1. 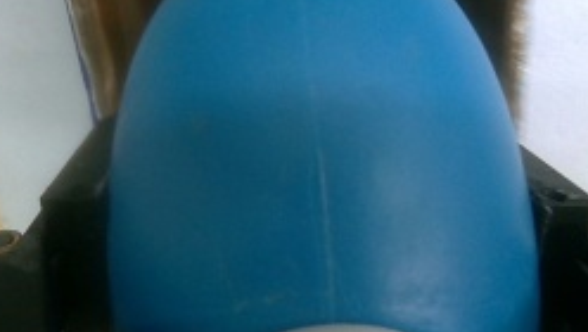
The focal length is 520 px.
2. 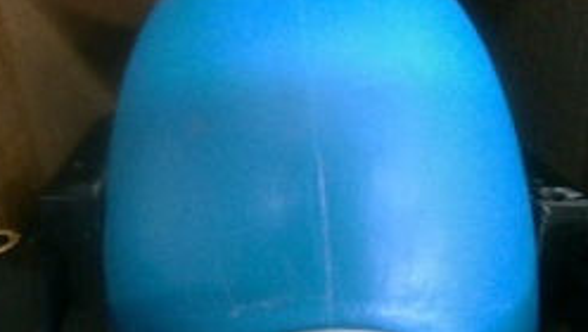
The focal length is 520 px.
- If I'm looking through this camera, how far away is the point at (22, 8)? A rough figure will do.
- 8 centimetres
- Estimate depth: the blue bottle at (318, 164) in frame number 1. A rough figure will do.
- 7 centimetres
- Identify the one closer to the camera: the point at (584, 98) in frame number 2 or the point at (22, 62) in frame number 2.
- The point at (22, 62) in frame number 2
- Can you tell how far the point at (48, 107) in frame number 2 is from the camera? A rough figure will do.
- 7 centimetres
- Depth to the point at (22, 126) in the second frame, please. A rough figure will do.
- 7 centimetres
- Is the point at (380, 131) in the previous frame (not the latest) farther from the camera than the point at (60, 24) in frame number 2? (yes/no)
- No
